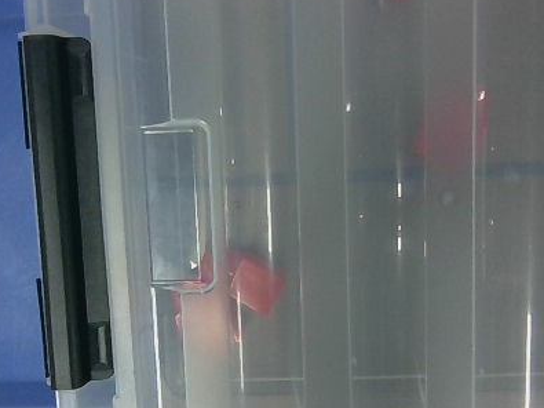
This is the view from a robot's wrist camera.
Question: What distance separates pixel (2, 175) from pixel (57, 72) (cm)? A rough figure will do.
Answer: roughly 21 centimetres

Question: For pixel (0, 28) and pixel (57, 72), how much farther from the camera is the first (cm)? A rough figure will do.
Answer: roughly 17 centimetres

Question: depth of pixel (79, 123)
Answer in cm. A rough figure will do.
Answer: roughly 30 centimetres

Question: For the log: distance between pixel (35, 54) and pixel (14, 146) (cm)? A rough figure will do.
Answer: roughly 20 centimetres

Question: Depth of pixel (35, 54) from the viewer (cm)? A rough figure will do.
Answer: roughly 29 centimetres

